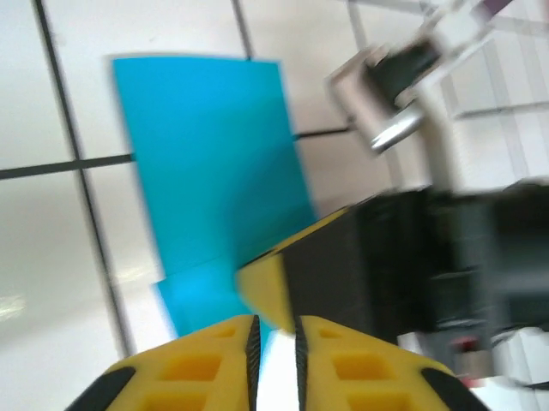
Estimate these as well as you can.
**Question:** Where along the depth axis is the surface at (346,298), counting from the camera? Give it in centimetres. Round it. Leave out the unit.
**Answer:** 13

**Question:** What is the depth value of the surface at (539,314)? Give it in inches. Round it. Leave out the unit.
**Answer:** 5

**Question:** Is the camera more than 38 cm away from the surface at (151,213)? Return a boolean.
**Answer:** False

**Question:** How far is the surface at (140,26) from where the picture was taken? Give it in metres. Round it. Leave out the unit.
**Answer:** 0.16

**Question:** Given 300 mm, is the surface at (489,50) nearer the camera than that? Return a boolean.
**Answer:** False

